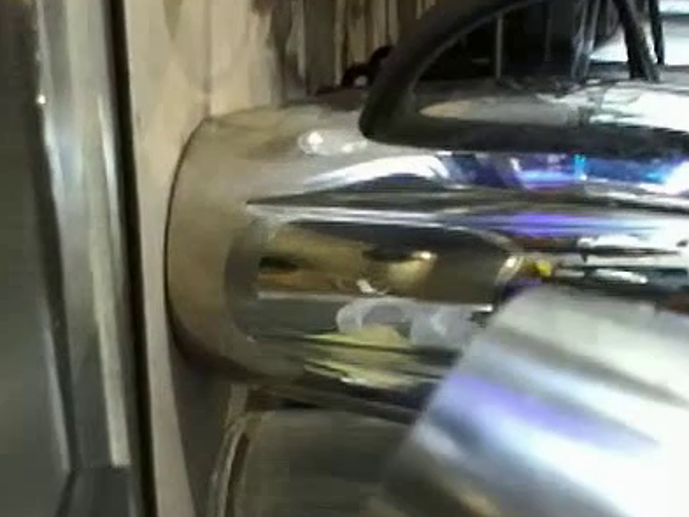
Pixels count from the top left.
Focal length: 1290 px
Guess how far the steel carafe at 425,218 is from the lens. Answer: 39.4 cm
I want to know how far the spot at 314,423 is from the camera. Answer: 46.5 cm
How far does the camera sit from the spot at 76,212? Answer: 35.8 cm
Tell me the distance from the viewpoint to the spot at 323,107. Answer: 43.1 cm
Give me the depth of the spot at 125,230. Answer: 38.5 cm
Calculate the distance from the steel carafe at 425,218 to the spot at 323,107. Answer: 6.2 cm
